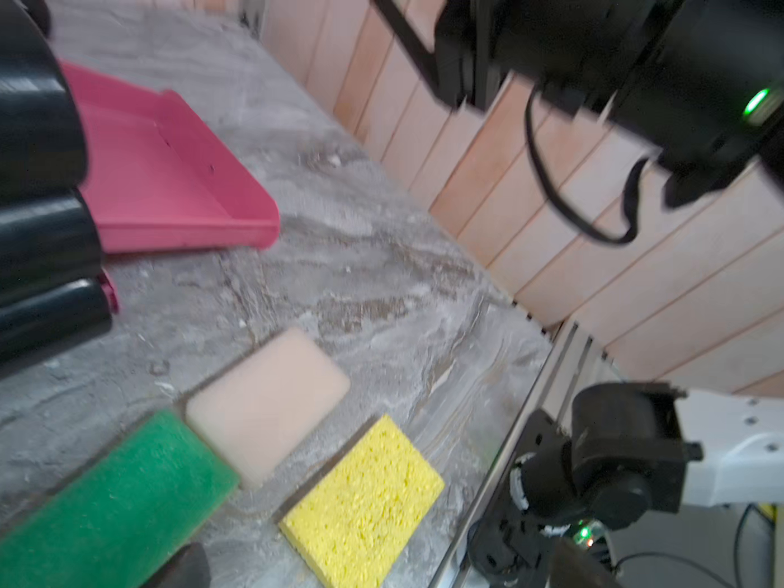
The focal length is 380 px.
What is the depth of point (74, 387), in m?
0.248
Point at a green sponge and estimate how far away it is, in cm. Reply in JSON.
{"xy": [52, 579], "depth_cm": 18.6}
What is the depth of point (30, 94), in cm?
13.9
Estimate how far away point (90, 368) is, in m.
0.258
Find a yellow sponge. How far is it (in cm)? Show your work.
Location: (350, 525)
Edges: (315, 574), (425, 461)
Size in the image = sqrt((425 - 315)^2 + (574 - 461)^2) = 158 px
Real size ≈ 11.8 cm
Depth = focal length * real size / size in the image = 380 * 11.8 / 158 = 28.4 cm
